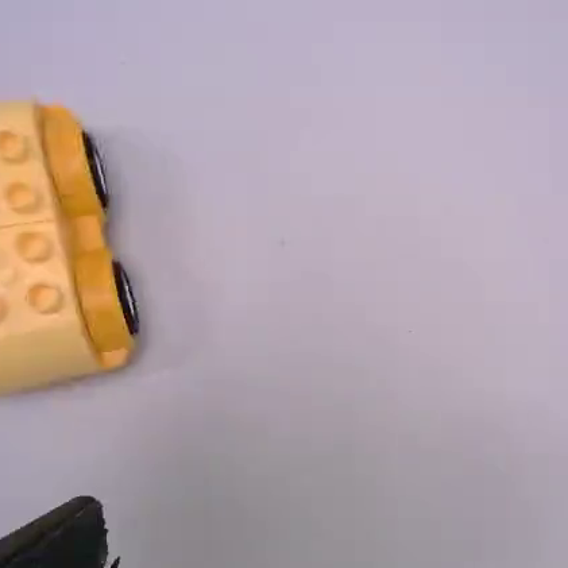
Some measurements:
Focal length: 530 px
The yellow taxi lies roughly 0.132 meters from the fingertips.
